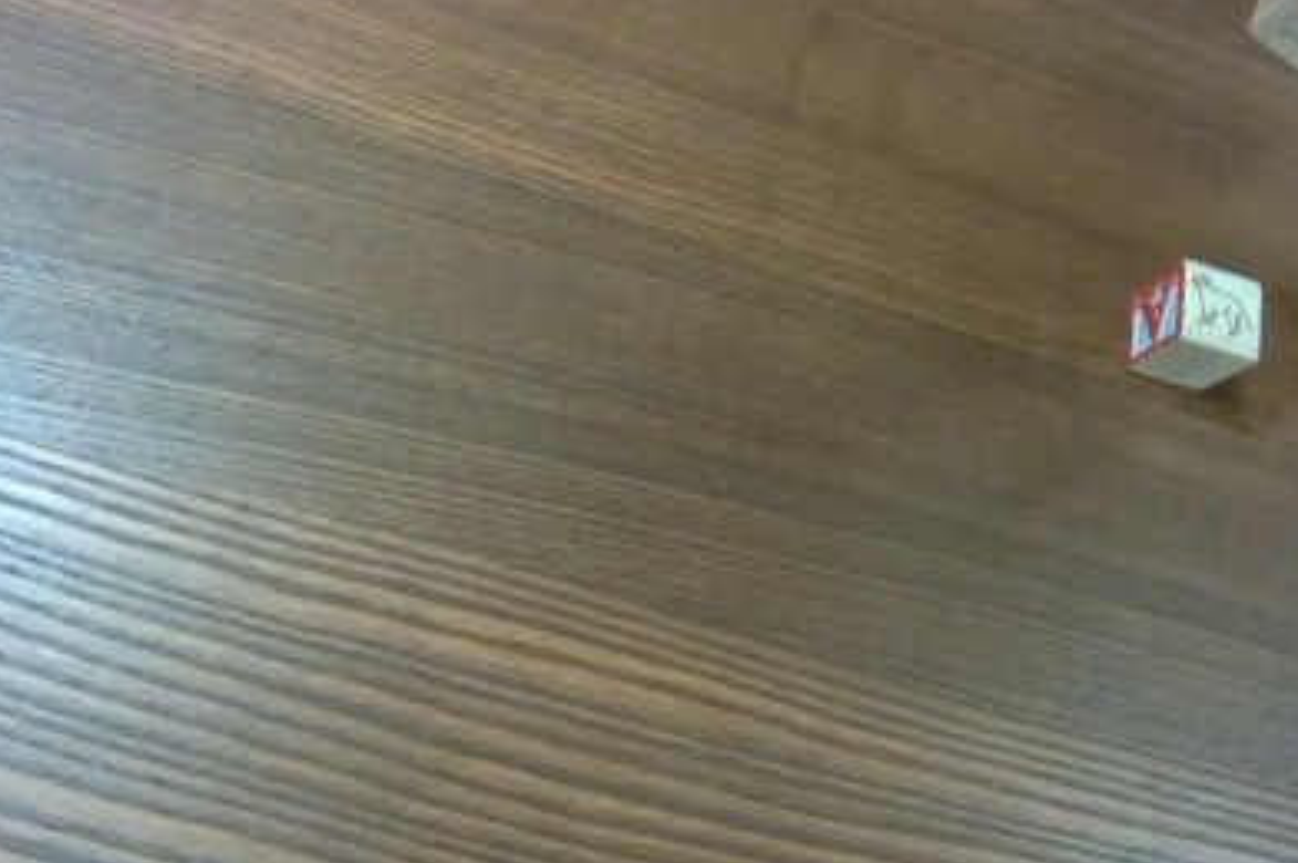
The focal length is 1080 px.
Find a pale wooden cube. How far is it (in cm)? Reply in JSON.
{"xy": [1200, 307], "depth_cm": 34.8}
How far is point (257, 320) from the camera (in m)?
0.304
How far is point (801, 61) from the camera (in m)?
0.366
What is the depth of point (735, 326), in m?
0.340
